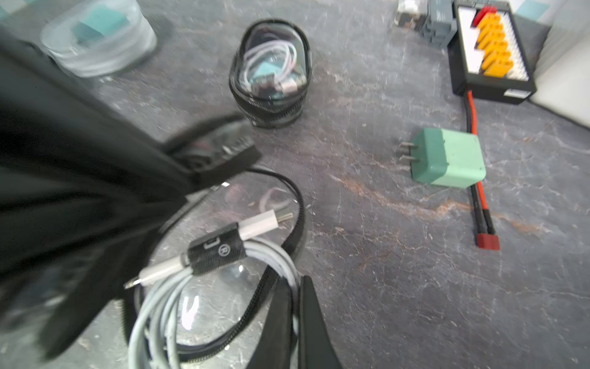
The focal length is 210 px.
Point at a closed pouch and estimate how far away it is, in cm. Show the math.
Location: (271, 73)
Edges: (256, 126), (285, 20)
Apparent size = sqrt((285 - 256)**2 + (126 - 20)**2) = 110 px
Actual size ~ 10.9 cm
Depth = focal length * actual size / apparent size = 210 * 10.9 / 110 = 20.8 cm
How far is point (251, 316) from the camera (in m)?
0.10
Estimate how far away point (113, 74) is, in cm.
23.8
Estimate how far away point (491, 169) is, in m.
0.19
